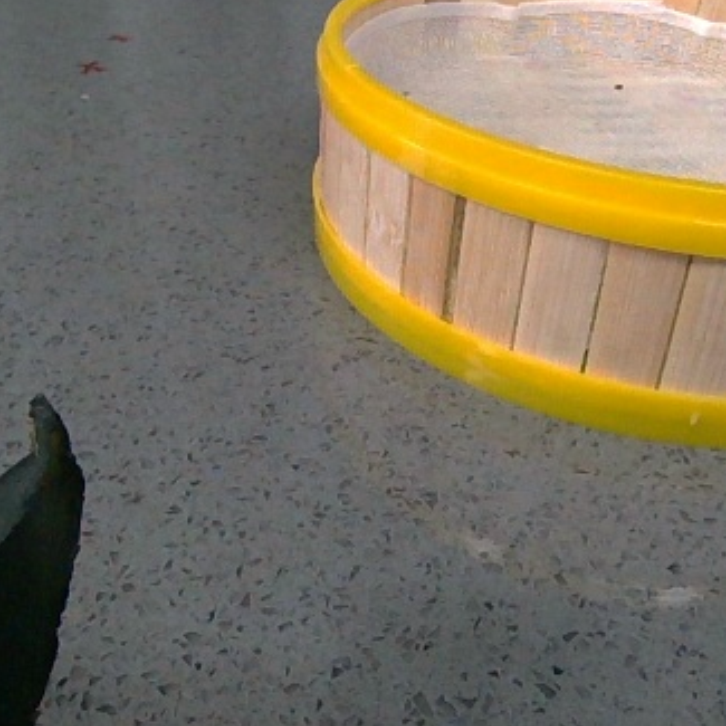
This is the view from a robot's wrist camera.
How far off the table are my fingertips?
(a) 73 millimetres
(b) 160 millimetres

(a)

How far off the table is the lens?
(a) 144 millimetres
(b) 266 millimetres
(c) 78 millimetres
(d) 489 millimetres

(a)

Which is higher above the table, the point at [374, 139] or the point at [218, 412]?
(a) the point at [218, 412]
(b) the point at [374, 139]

(b)

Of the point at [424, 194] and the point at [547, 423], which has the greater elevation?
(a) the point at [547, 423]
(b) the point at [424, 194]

(b)

